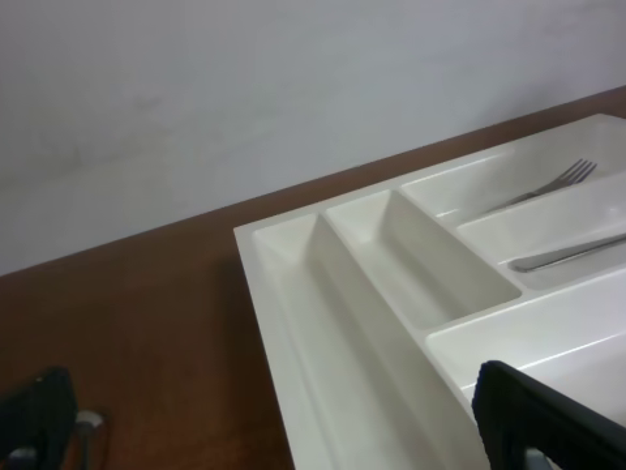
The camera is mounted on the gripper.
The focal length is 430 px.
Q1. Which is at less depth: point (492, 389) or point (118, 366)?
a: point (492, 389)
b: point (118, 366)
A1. a

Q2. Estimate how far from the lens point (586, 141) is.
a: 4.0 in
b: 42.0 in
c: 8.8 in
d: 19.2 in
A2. d

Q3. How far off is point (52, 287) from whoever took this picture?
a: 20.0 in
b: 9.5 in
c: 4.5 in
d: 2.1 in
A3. a

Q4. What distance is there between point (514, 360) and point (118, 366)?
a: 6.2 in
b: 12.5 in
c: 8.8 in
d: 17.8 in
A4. b

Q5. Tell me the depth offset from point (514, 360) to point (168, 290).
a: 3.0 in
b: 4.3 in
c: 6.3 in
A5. c

